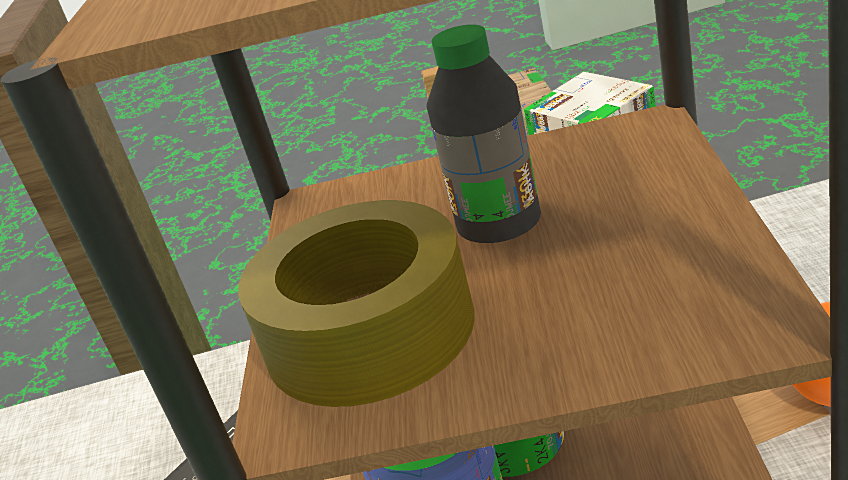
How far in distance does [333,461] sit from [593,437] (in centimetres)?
31.3

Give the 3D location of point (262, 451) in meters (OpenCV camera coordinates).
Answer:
(-0.077, 0.101, 0.457)

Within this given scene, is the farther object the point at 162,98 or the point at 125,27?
the point at 162,98

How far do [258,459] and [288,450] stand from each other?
0.015 meters

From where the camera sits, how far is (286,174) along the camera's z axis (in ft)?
10.774

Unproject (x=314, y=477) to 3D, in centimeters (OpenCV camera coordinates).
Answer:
(-5.1, 11.0, 44.6)

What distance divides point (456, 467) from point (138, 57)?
0.303 m

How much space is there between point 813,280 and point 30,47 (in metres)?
1.420

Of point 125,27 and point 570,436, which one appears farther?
point 570,436

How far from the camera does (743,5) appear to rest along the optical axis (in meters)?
3.616

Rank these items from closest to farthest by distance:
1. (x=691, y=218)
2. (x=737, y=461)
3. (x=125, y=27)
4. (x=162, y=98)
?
(x=125, y=27) < (x=691, y=218) < (x=737, y=461) < (x=162, y=98)

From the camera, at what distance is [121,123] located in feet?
13.324

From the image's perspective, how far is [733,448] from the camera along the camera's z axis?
0.665 meters

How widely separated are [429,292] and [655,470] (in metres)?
0.293

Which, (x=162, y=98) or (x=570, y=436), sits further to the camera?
(x=162, y=98)

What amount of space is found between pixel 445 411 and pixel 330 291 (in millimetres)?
121

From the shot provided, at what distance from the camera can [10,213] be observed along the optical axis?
3.535m

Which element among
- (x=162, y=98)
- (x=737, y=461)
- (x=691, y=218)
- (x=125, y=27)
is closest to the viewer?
(x=125, y=27)

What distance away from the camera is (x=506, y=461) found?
26.54 inches

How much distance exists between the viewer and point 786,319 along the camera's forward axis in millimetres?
452

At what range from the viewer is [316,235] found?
52.4 centimetres

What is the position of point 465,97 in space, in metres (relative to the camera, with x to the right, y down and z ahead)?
(0.022, -0.077, 0.521)

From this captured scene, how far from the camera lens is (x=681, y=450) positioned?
67.4 cm
